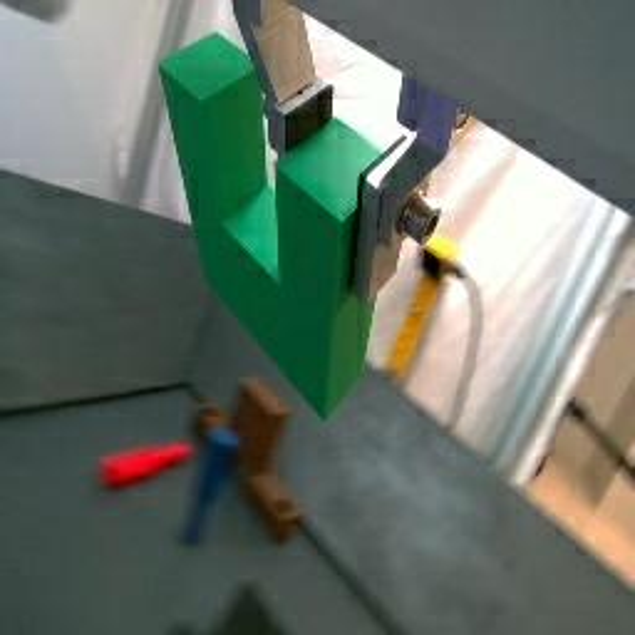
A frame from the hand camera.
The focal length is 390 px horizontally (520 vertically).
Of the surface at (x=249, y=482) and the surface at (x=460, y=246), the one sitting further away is the surface at (x=460, y=246).
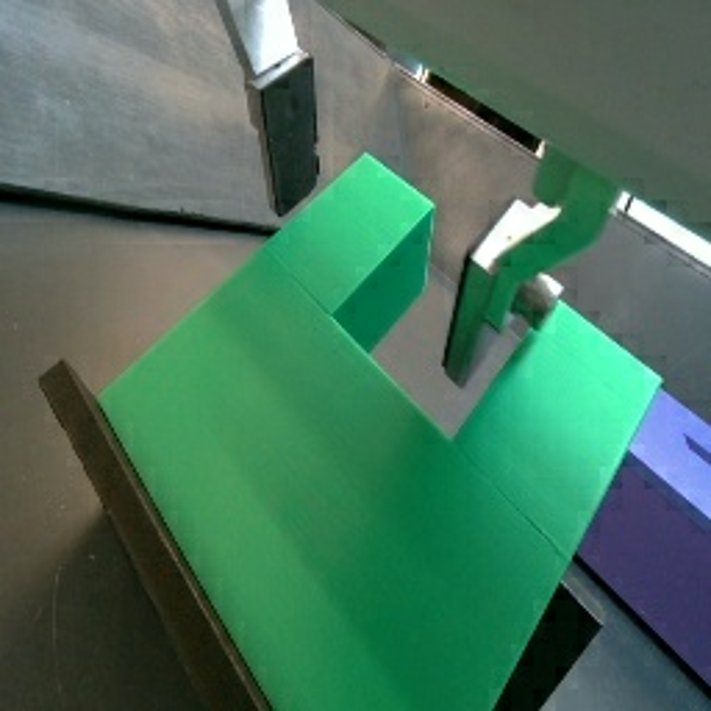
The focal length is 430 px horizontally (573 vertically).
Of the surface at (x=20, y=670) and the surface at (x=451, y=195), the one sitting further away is the surface at (x=451, y=195).
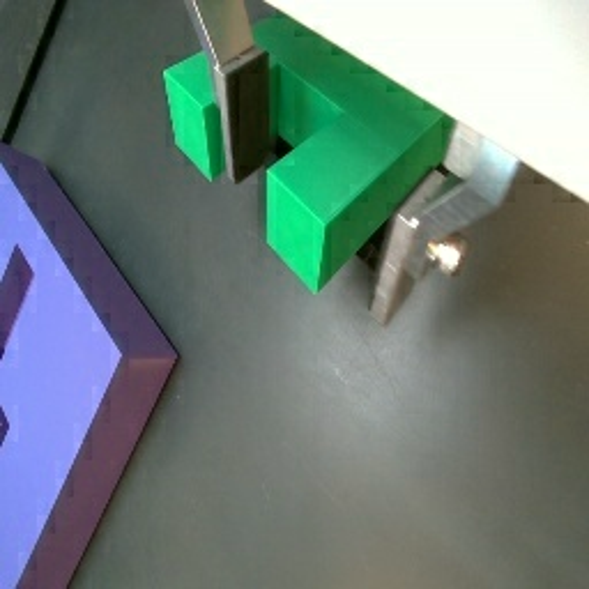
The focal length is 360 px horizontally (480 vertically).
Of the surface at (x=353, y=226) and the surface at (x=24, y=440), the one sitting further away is the surface at (x=24, y=440).
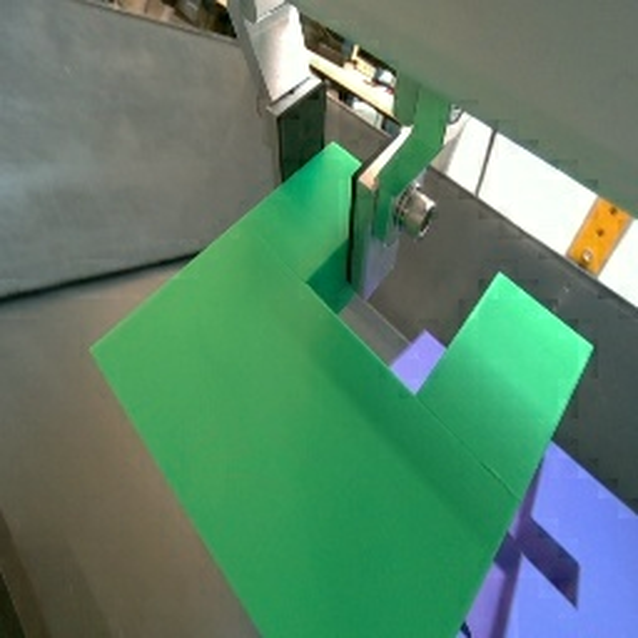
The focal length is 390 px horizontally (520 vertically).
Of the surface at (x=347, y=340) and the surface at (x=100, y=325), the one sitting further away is the surface at (x=100, y=325).
